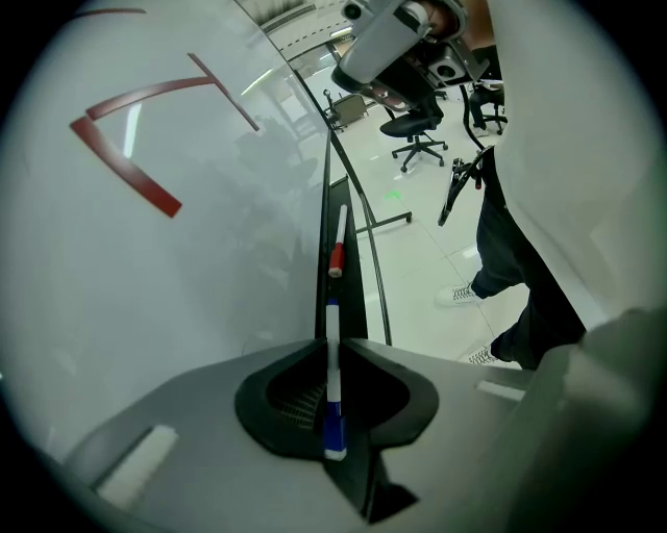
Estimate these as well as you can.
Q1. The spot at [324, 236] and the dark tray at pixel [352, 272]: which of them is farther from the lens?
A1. the spot at [324, 236]

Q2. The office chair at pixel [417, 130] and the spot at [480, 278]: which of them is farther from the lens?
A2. the office chair at pixel [417, 130]

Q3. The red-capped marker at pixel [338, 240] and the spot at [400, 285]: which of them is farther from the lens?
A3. the spot at [400, 285]

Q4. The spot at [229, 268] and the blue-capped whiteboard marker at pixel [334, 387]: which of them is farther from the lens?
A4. the blue-capped whiteboard marker at pixel [334, 387]

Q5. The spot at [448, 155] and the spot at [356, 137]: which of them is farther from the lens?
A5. the spot at [356, 137]

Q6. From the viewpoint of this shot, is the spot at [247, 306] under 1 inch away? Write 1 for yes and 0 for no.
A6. 0

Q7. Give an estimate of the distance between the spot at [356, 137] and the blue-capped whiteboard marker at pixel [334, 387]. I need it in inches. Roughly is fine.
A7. 136 inches

